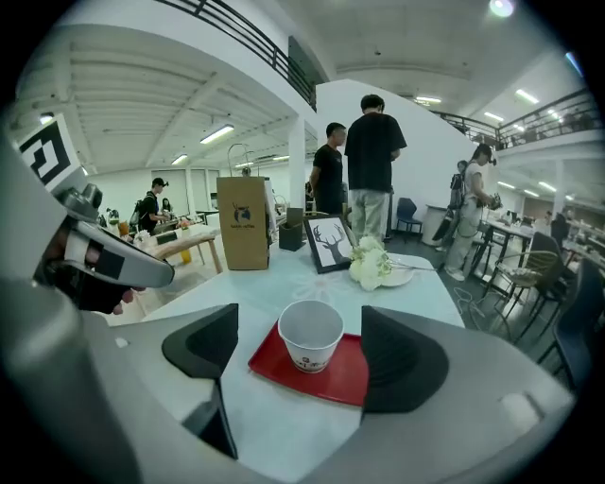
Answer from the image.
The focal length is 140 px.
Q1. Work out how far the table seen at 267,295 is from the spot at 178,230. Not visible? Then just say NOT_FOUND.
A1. 199.2 cm

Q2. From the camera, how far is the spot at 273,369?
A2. 15.6 cm

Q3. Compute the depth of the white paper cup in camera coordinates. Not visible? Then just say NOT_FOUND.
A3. 18.8 cm

